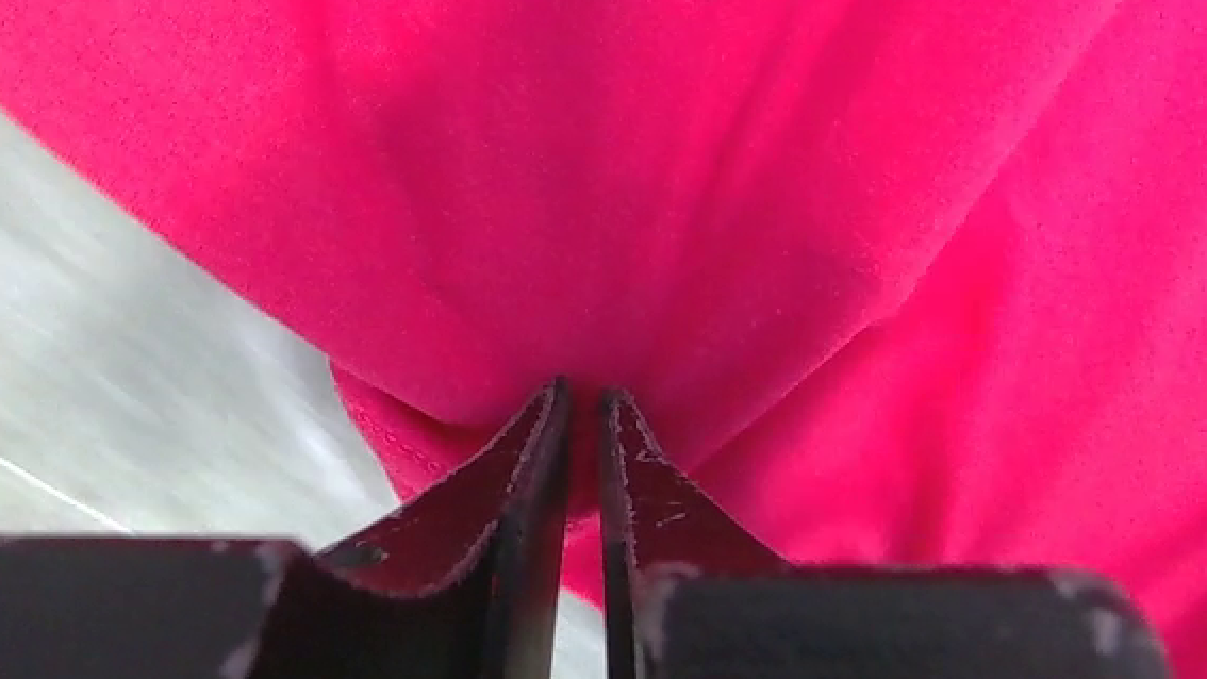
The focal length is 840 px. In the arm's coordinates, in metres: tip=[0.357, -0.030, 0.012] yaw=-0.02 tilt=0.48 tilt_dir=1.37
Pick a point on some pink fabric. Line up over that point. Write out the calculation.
Pink fabric: at (848, 124)
Going straight down, the gripper lands at: (582, 397)
Error right in the picture: about 0.044 m
Error up in the picture: about 0.048 m
Picture right, in the arm's axes = (cos(yaw), sin(yaw)) = (cos(-0.02), sin(-0.02)) = (1.000, -0.020)
Picture up, in the arm's axes = (-sin(yaw), cos(yaw)) = (0.020, 1.000)
Move = error right * picture right + error up * picture up = 0.044 * (1.000, -0.020) + 0.048 * (0.020, 1.000) = (0.045, 0.047) m
New position = tip + move = (0.357, -0.030) + (0.045, 0.047) = (0.402, 0.017) m
Length of the move = sqrt(0.045^2 + 0.047^2) = 0.065 m
Lined up before moving (within 0.02 m)? 0.065 >= 0.02, so no
